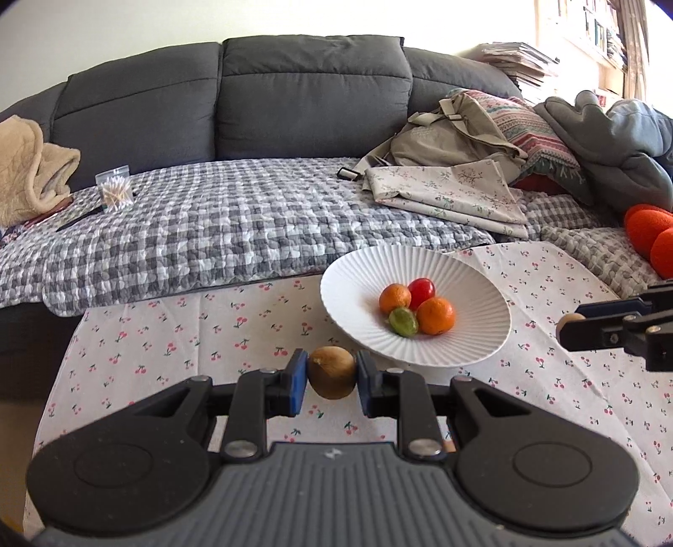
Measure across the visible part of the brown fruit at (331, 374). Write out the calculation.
Real size ~ 2.4 cm
Opposite edges: (331, 346), (331, 399)
Apparent size = 399 - 346 = 53 px
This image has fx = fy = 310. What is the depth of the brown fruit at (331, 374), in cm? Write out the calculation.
Distance from the camera = focal length * real size / apparent size = 310 * 2.4 / 53 = 14.0 cm
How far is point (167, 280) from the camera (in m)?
0.377
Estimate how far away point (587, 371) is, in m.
0.273
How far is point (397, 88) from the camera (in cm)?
82.3
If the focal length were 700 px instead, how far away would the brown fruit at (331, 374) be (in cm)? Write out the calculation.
Distance from the camera = focal length * real size / apparent size = 700 * 2.4 / 53 = 31.7 cm
